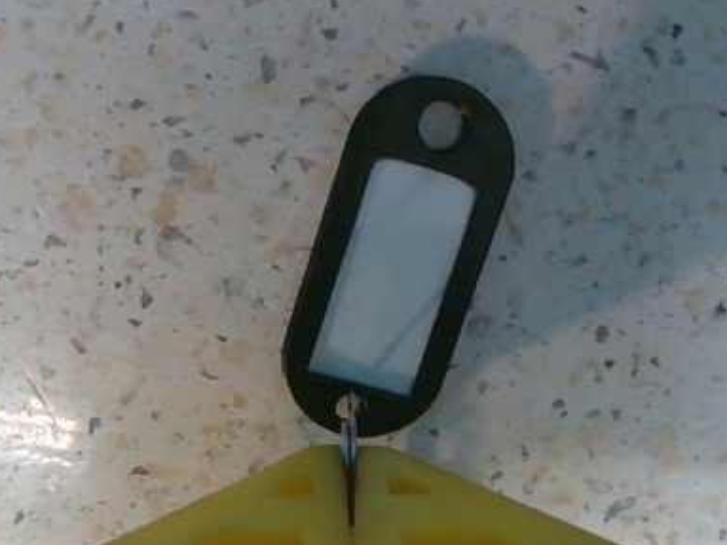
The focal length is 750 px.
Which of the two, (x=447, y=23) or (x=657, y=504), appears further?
(x=657, y=504)

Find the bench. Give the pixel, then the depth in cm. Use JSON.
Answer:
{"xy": [19, 37], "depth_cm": 8.6}

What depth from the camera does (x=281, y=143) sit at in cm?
9.3

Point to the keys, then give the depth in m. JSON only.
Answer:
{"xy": [388, 272], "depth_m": 0.099}

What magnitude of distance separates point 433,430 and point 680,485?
1.55 inches

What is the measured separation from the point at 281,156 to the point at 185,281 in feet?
0.068

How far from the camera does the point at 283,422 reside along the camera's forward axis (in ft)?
0.339

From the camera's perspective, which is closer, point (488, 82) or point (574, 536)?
point (574, 536)

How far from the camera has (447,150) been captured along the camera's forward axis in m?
0.095

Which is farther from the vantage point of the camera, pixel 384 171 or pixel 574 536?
pixel 384 171

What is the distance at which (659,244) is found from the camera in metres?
0.104

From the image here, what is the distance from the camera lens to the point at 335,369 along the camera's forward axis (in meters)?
0.101

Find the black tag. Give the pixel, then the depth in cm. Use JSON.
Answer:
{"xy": [403, 206], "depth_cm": 9.7}

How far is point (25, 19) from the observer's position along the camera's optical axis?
0.280ft

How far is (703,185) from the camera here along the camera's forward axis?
0.102 metres

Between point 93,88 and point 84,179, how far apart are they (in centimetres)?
1.1

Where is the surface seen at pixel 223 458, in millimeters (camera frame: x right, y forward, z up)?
(-19, 103, -25)

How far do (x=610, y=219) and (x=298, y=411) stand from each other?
5.0 centimetres

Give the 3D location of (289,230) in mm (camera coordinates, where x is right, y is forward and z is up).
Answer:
(-10, 96, 5)

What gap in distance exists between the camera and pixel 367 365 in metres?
0.102
